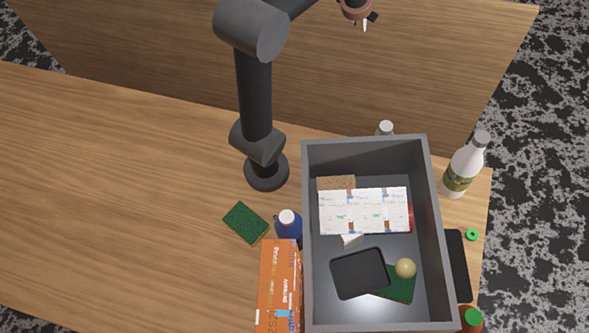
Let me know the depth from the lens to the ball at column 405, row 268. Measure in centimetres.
84.8
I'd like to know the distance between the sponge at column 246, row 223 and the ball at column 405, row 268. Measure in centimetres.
35.9
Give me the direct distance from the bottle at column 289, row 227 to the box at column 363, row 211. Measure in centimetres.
14.8
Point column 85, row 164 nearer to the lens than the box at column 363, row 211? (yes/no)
no
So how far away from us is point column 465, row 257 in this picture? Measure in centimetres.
91.3
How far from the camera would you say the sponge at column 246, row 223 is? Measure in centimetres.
96.5
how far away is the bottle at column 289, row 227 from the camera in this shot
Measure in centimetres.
84.2
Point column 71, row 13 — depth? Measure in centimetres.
154.3
